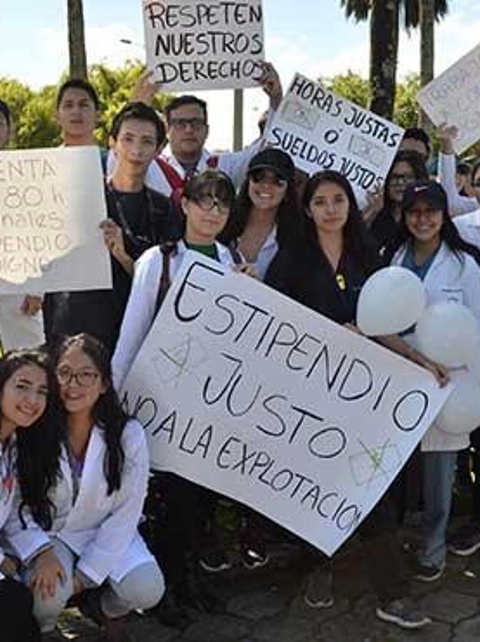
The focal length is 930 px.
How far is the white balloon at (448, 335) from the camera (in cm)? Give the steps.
Endpoints: (417, 322), (475, 351)
Actual size ≈ 30.1 cm
Size in pixels = √((475 - 417)² + (351 - 322)²) = 65 px
Distance from the camera = focal length · actual size / size in pixels = 930 · 30.1 / 65 = 430.7 cm
